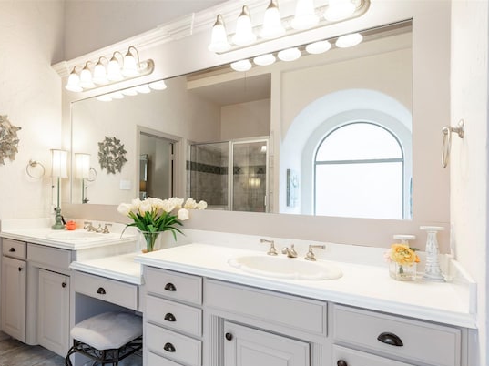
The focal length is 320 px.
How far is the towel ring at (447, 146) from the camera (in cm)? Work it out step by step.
Edge pixels: (447, 126), (447, 167)
True size ≈ 15.6 cm
Size in pixels = 167 - 126 = 41 px
Depth = focal length * true size / size in pixels = 320 * 15.6 / 41 = 121.8 cm
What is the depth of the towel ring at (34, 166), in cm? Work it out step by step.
Edge pixels: (25, 169), (45, 169)
True size ≈ 16.4 cm
Size in pixels = 45 - 25 = 20 px
Depth = focal length * true size / size in pixels = 320 * 16.4 / 20 = 262.4 cm
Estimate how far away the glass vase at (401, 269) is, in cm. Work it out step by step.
Edge pixels: (389, 270), (416, 272)
True size ≈ 10.7 cm
Size in pixels = sqrt((416 - 389)^2 + (272 - 270)^2) = 27 px
Depth = focal length * true size / size in pixels = 320 * 10.7 / 27 = 126.8 cm
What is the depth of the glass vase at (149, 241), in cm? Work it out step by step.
Edge pixels: (140, 239), (162, 239)
True size ≈ 13.6 cm
Size in pixels = 162 - 140 = 22 px
Depth = focal length * true size / size in pixels = 320 * 13.6 / 22 = 197.8 cm
